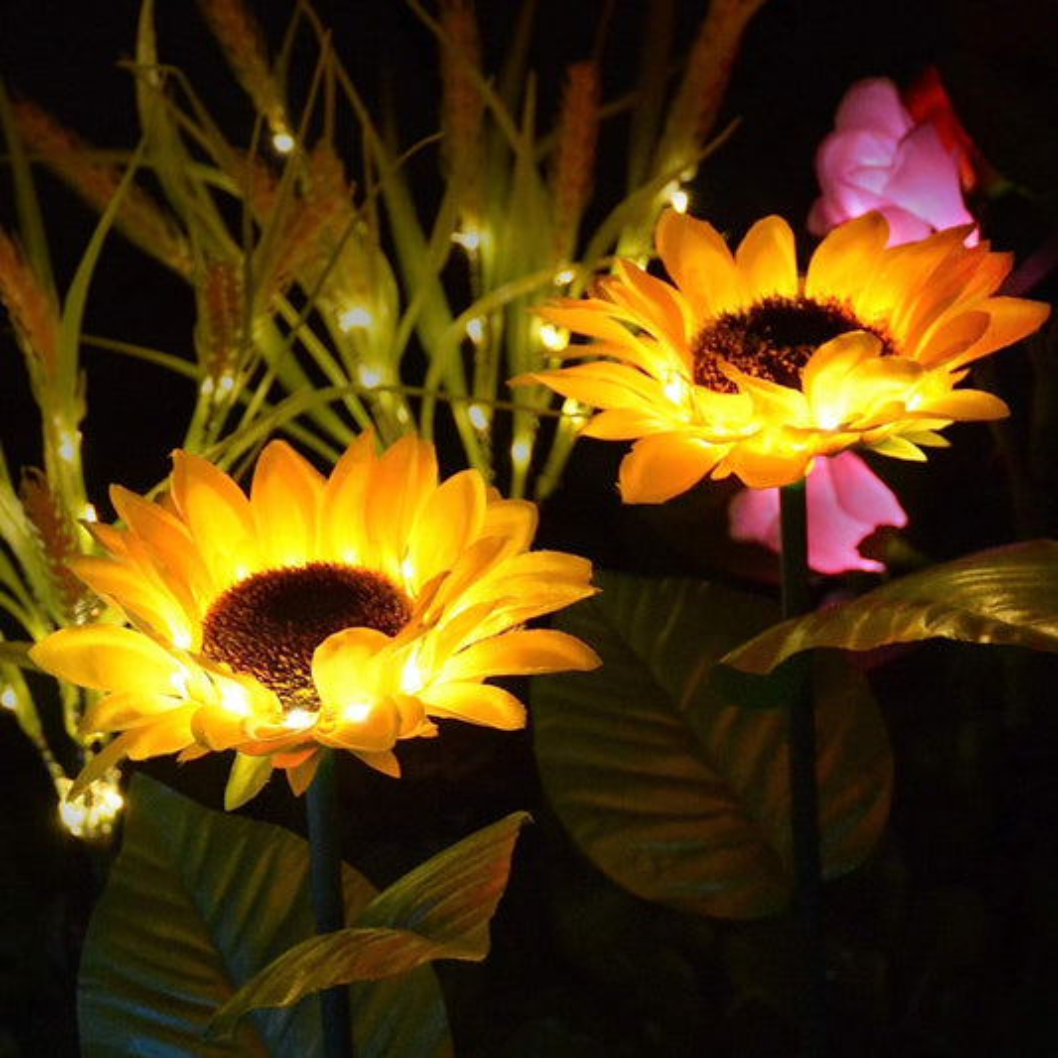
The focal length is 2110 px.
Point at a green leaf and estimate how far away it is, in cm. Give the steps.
Position in the image: (699, 753)
Endpoints: (560, 626), (850, 868)
Span in pixels = sqrt((850 - 560)^2 + (868 - 626)^2) = 378 px
Physical span: about 10.7 cm
Distance = focal length * physical span / span in pixels = 2110 * 10.7 / 378 = 59.7 cm
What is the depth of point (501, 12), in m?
0.830
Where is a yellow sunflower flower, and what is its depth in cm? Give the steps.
Position in the image: (314, 612)
Endpoints: (32, 656), (588, 572)
Span in pixels = sqrt((588 - 32)^2 + (656 - 572)^2) = 562 px
Physical span: about 13.0 cm
Distance = focal length * physical span / span in pixels = 2110 * 13.0 / 562 = 48.8 cm
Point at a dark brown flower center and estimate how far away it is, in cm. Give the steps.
Position in the image: (296, 622)
Endpoints: (203, 652), (399, 590)
Span in pixels = sqrt((399 - 203)^2 + (652 - 590)^2) = 206 px
Physical span: about 4.8 cm
Distance = focal length * physical span / span in pixels = 2110 * 4.8 / 206 = 49.2 cm
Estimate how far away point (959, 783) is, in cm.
68.5
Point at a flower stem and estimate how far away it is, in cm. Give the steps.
Position in the image: (330, 898)
Endpoints: (326, 751), (338, 1057)
Span in pixels = sqrt((338 - 326)^2 + (1057 - 751)^2) = 306 px
Physical span: about 7.0 cm
Distance = focal length * physical span / span in pixels = 2110 * 7.0 / 306 = 48.3 cm
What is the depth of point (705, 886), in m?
0.584
